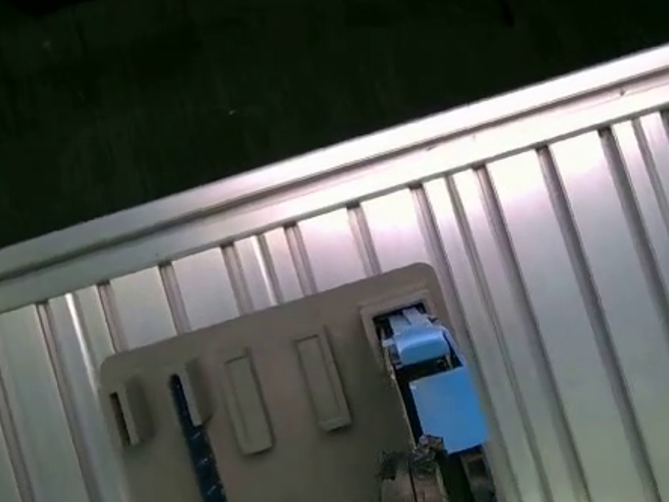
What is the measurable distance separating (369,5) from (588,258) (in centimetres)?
95.9

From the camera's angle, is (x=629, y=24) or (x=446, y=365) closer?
(x=446, y=365)

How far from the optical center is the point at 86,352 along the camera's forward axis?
37.0 centimetres

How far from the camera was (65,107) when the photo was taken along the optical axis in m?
1.210

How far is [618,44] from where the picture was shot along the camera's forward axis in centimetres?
112.0

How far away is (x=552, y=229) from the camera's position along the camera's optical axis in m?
0.350

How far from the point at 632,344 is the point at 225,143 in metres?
0.959

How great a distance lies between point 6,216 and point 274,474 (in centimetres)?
108.0

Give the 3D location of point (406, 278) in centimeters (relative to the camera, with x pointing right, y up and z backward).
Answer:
(4.2, -1.6, -34.8)

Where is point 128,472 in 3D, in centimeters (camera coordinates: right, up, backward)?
(-12.0, -12.9, -35.9)

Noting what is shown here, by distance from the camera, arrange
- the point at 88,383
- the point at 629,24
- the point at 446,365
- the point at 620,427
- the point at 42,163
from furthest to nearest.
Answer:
the point at 42,163, the point at 629,24, the point at 88,383, the point at 620,427, the point at 446,365

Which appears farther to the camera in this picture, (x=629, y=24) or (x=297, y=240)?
(x=629, y=24)

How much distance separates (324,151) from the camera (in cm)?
35.9

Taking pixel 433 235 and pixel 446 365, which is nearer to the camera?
pixel 446 365

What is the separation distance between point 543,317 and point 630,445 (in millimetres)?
91

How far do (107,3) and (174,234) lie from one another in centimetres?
103.5

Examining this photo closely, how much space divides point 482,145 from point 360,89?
84.6 cm

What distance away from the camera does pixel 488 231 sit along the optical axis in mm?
353

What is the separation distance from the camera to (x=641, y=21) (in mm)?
1120

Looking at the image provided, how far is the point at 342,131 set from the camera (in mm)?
1157

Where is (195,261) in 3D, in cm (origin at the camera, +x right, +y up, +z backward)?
(-8.3, -0.6, -36.5)

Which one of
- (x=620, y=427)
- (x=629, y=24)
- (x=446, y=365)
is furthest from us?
(x=629, y=24)

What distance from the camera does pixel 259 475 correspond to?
353mm
